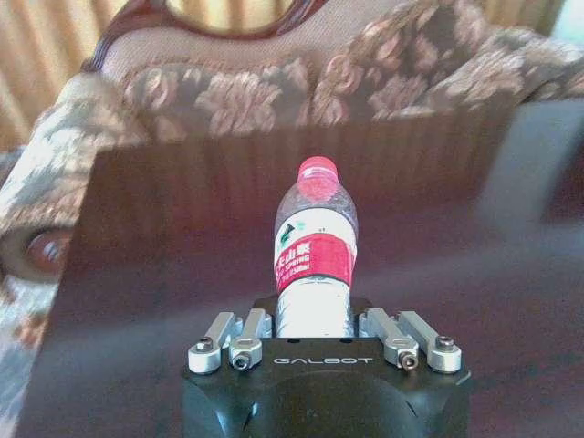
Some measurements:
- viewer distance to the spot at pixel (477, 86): 125.2 centimeters.
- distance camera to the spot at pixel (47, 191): 72.4 centimeters.
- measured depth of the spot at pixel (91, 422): 19.2 centimeters.
